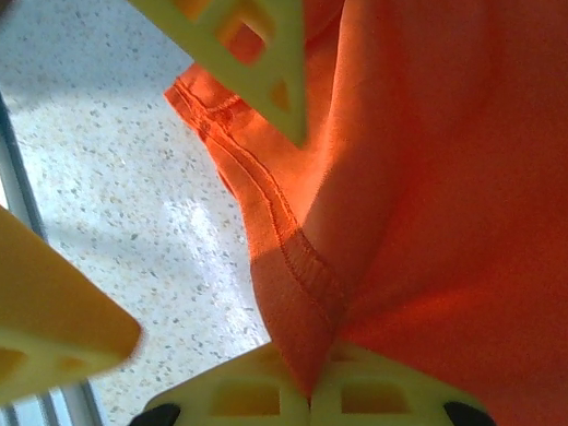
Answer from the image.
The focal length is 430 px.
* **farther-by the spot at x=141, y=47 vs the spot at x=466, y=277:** 10.9 cm.
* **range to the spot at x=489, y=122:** 20.2 cm.
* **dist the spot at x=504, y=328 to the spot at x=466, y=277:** 2.7 cm.
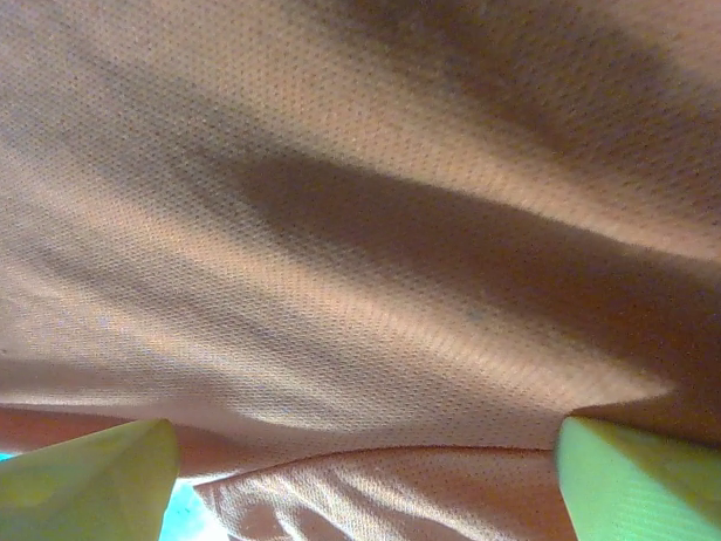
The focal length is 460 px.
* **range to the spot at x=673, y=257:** 6.7 cm.
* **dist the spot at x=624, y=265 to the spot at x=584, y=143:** 2.0 cm.
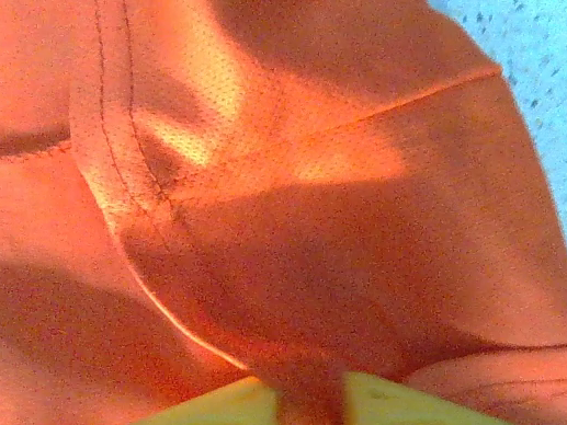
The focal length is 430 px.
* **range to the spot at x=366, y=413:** 6.8 cm.
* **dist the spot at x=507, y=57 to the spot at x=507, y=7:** 1.6 cm.
